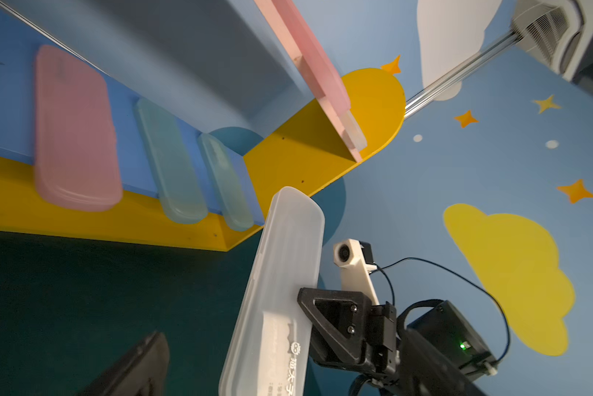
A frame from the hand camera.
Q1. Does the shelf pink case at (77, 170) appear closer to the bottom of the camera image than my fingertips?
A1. no

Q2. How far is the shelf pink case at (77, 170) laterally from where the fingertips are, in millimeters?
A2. 213mm left

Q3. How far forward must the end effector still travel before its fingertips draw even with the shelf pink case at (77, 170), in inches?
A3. approximately 6.9in

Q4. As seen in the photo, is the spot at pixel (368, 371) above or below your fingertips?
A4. below

